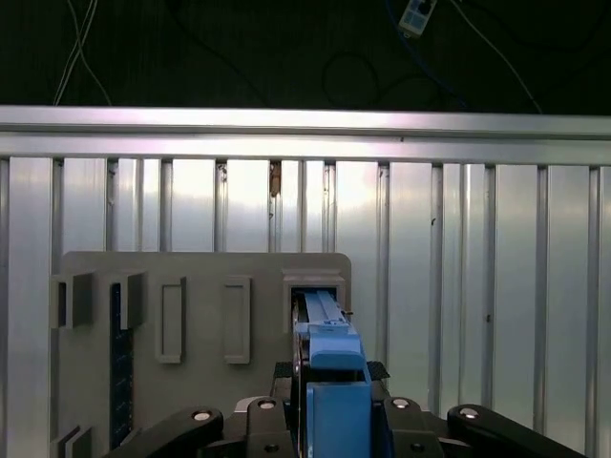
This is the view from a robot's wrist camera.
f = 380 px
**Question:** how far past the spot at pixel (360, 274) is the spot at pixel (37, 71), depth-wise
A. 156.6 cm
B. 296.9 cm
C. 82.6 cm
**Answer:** C. 82.6 cm

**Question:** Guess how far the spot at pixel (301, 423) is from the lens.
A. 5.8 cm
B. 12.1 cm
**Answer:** B. 12.1 cm

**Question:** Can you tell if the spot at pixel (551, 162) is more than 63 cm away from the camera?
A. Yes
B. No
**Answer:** B. No

